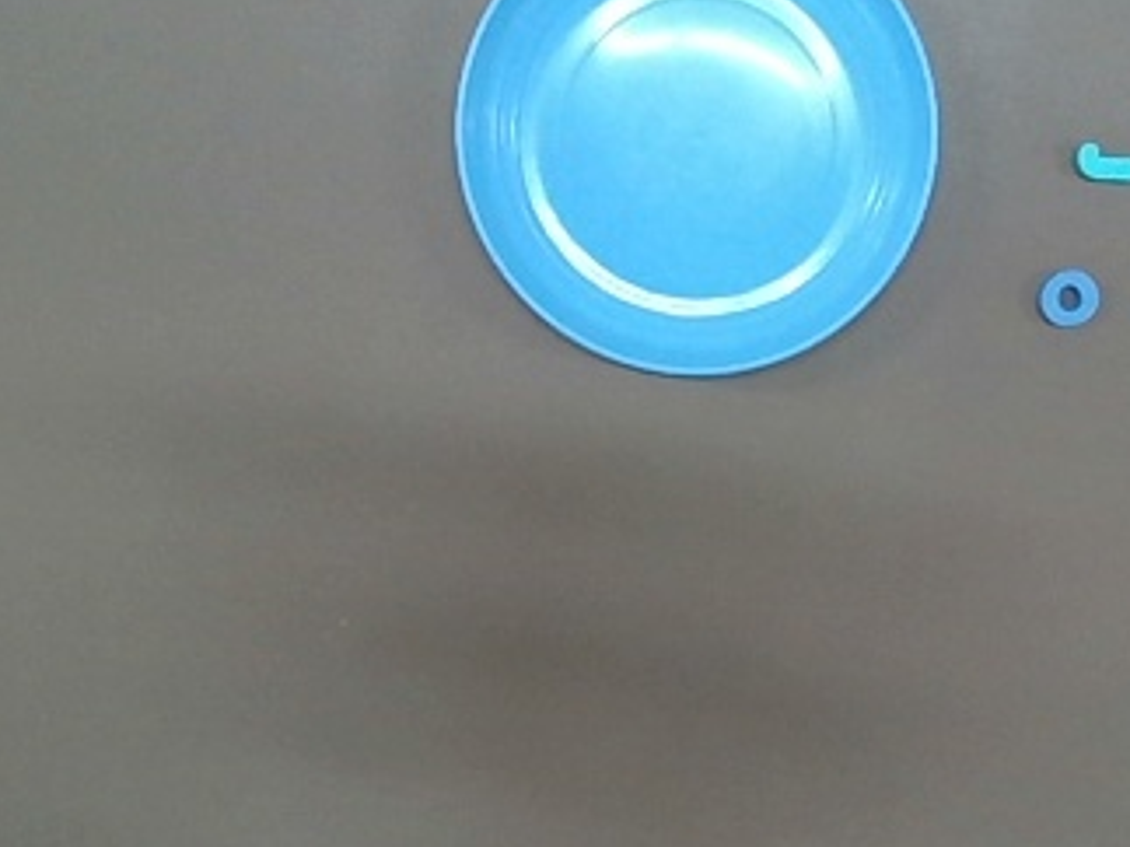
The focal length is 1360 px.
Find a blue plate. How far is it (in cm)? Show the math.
Pixel: (694, 89)
Opposite edges: (456, 131), (935, 131)
Size in the image = 935 - 456 = 479 px
Real size ≈ 19.6 cm
Depth = focal length · real size / size in the image = 1360 · 19.6 / 479 = 55.6 cm
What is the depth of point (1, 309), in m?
0.588
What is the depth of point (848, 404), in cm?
59.9
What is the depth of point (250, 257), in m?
0.585
